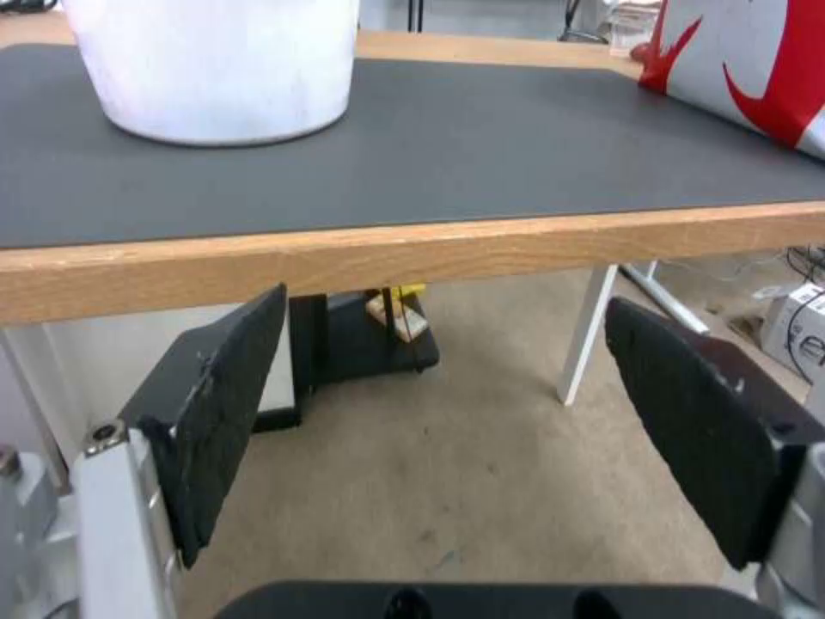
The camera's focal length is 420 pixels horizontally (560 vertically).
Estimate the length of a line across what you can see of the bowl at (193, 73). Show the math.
True span ~ 17.9 cm
Edge pixels: (88, 73), (351, 73)
Span in the image = 351 - 88 = 263 px
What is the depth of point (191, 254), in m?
0.203
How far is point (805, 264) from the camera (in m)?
2.006
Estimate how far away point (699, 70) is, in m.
0.467
